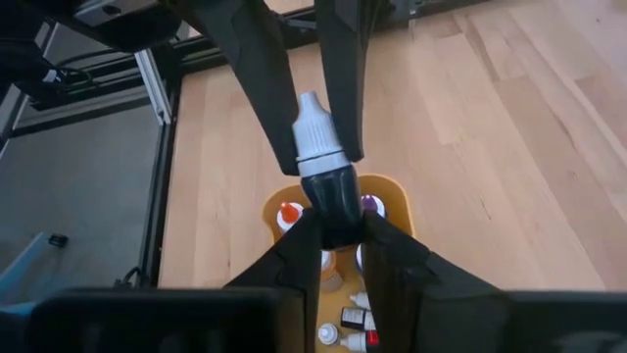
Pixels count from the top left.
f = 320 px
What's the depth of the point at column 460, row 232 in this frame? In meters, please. 0.350
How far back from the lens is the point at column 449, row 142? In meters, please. 0.405
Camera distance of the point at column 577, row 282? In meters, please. 0.306
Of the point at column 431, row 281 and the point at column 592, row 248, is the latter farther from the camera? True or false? True.
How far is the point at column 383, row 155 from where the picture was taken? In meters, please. 0.416
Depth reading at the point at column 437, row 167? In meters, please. 0.393
